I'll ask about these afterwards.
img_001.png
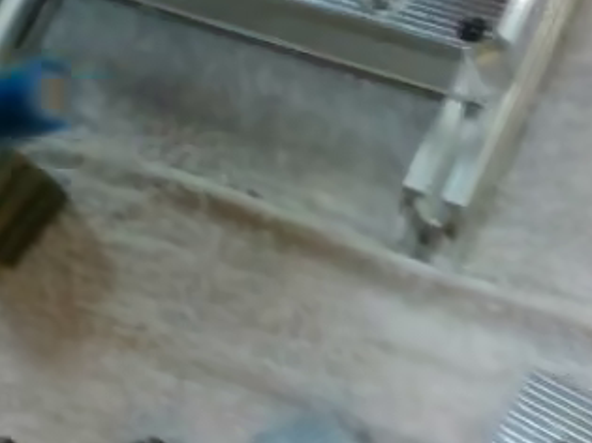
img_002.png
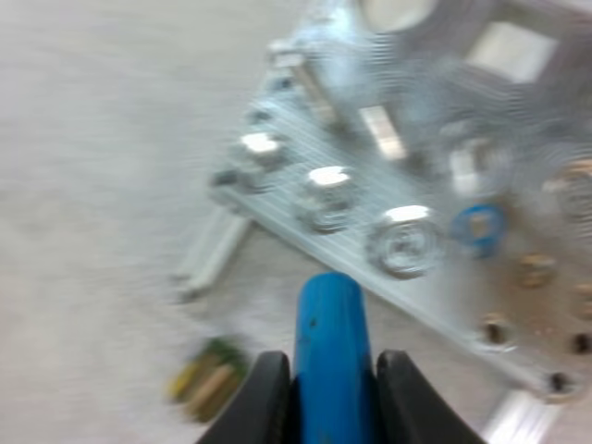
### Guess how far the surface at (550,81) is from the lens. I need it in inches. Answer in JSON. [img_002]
{"answer_in": 11.9}

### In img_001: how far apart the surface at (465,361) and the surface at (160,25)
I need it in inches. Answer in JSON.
{"answer_in": 8.1}

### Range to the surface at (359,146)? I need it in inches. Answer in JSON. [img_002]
{"answer_in": 13.1}

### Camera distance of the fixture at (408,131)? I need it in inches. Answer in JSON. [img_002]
{"answer_in": 12.7}

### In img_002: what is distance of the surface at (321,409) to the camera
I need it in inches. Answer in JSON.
{"answer_in": 3.7}

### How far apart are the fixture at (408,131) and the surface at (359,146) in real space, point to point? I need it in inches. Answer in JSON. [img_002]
{"answer_in": 1.2}

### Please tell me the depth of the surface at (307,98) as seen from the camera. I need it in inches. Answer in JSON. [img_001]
{"answer_in": 18.7}

